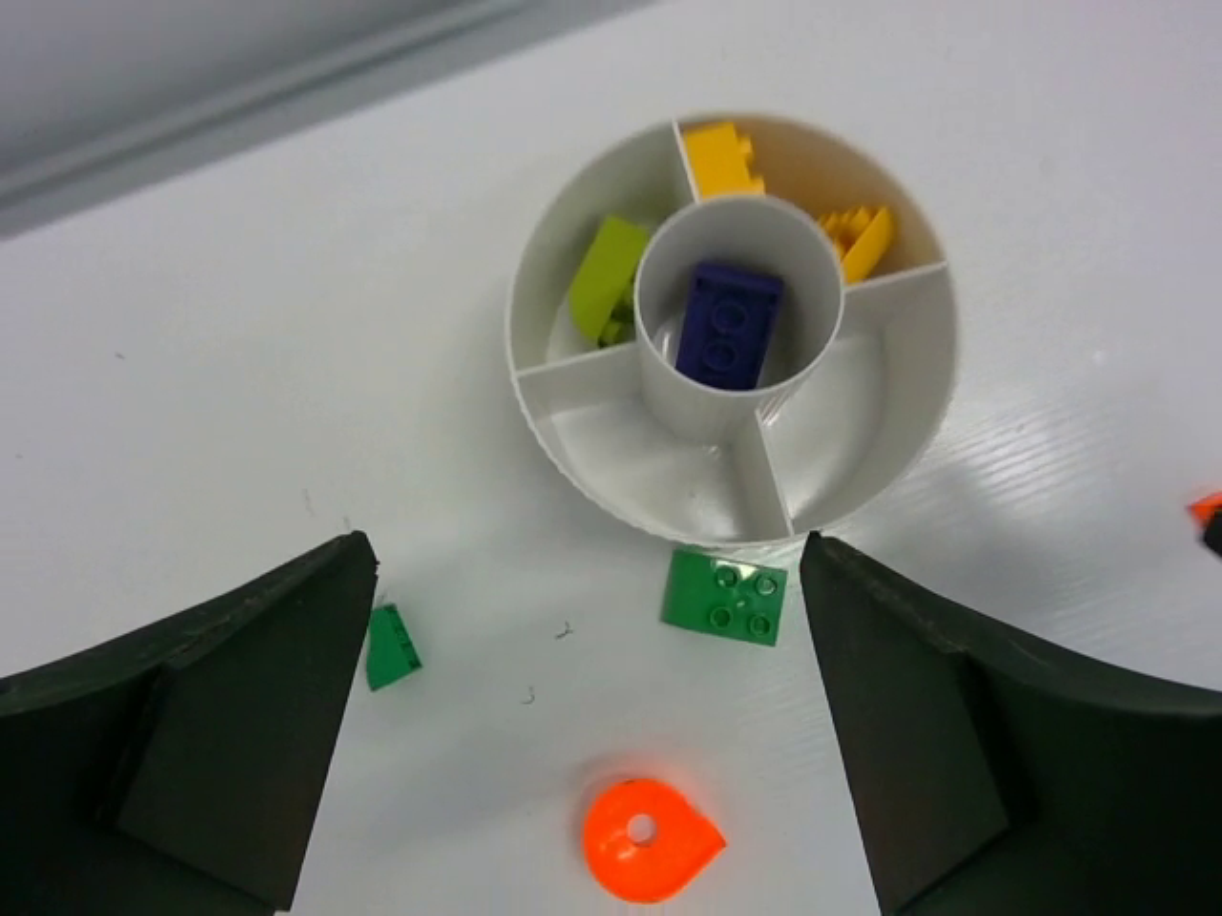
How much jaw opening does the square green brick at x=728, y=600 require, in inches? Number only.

1.2

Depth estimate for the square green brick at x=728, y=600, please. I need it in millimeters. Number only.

308

